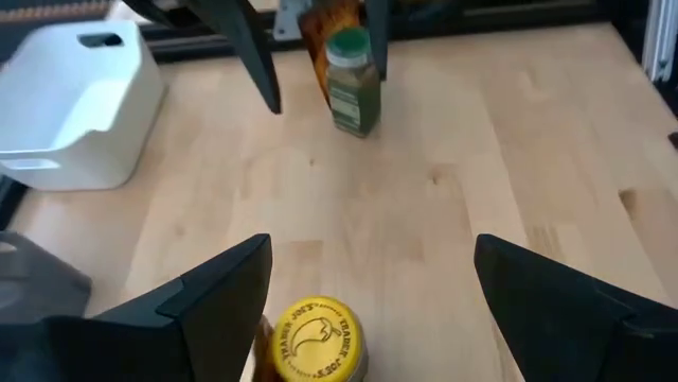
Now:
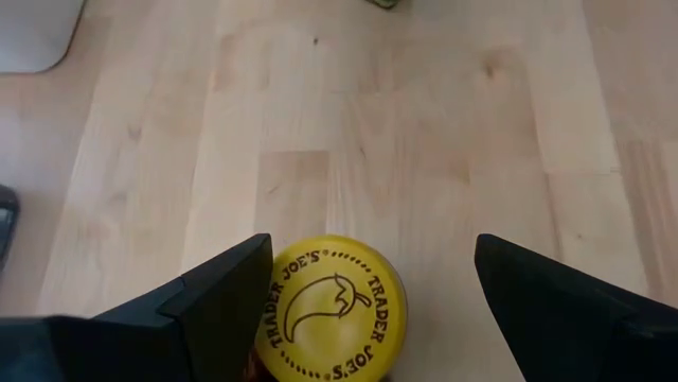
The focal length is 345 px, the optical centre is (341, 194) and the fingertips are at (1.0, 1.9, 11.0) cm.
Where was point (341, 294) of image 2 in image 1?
[324, 328]
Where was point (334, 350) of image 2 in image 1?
[318, 361]
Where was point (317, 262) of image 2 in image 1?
[311, 310]
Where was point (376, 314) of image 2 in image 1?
[343, 340]
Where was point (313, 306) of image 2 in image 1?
[307, 335]
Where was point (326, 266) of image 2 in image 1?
[316, 312]
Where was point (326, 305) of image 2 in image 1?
[315, 334]
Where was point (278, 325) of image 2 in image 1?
[287, 346]
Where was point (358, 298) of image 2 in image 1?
[334, 331]
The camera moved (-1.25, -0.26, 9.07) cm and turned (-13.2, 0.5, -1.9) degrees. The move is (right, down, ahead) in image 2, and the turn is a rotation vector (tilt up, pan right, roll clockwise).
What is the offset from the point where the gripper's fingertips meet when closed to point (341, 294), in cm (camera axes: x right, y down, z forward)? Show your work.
Match in image 1: (324, 328)
Lens distortion: small
With the camera's turn undone = (324, 328) rotated by (13.2, -0.5, 1.9) degrees = (319, 242)
Disparity in y = 242 - 294 = -52 px
Pixels from centre = 242 - 194 = 48 px
Depth = (focal length * move down - pixels from centre * move ahead) / disparity = (345 * (-0.26) - 48 * 9.07) / (-52) = (-89.7 - 435.36) / (-52) = -525.06 / (-52) = 10.1 cm
Right of the camera = (x - centre x) * depth / focal length = (341 - 341) * 10.1 / 345 = 0.0 cm
Down from the camera = (y - centre y) * depth / focal length = (294 - 194) * 10.1 / 345 = 2.9 cm
Offset = (right, down, depth) - fingertips = (0.0, 2.9, 10.1) - (1.0, 1.9, 11.0) = (-1.0, 1.0, -0.9) cm
If I closed now, would that point be between the fingertips? yes
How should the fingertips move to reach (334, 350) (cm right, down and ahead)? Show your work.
Match in image 1: (318, 361)
Lens distortion: small
With the camera's turn undone = (318, 361) rotated by (13.2, -0.5, 1.9) degrees = (313, 271)
Disparity in y = 271 - 350 = -79 px
Pixels from centre = 271 - 194 = 77 px
Depth = (focal length * move down - pixels from centre * move ahead) / disparity = (345 * (-0.26) - 77 * 9.07) / (-79) = (-89.7 - 698.39) / (-79) = -788.09 / (-79) = 10.0 cm
Right of the camera = (x - centre x) * depth / focal length = (334 - 341) * 10.0 / 345 = -0.2 cm
Down from the camera = (y - centre y) * depth / focal length = (350 - 194) * 10.0 / 345 = 4.5 cm
Offset = (right, down, depth) - fingertips = (-0.2, 4.5, 10.0) - (1.0, 1.9, 11.0) = (-1.2, 2.6, -1.0) cm
If I closed now, would that point be between the fingertips? no
